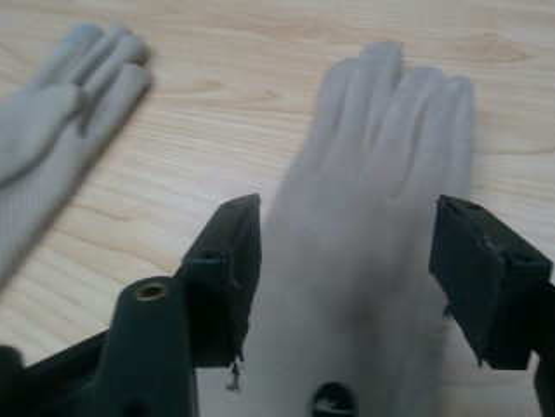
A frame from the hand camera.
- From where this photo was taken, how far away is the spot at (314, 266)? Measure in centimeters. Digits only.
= 15.9
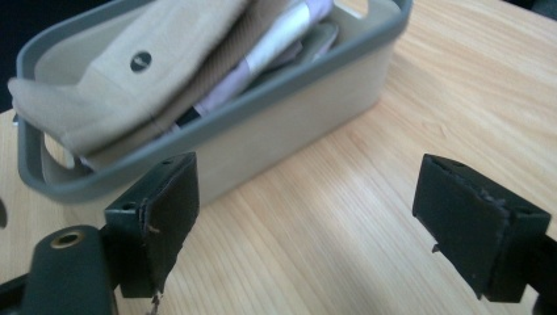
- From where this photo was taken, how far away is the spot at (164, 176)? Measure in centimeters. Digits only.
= 7.8
